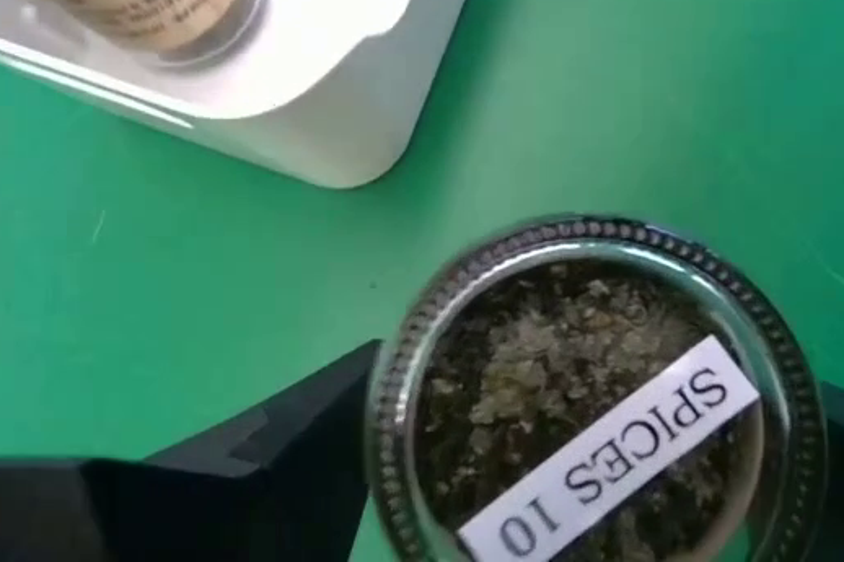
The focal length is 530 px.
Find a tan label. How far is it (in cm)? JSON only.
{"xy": [152, 13], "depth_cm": 15.6}
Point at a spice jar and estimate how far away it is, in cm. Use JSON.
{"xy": [598, 421], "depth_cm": 6.6}
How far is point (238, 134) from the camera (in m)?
0.121
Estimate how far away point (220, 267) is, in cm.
18.1
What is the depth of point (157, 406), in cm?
17.6
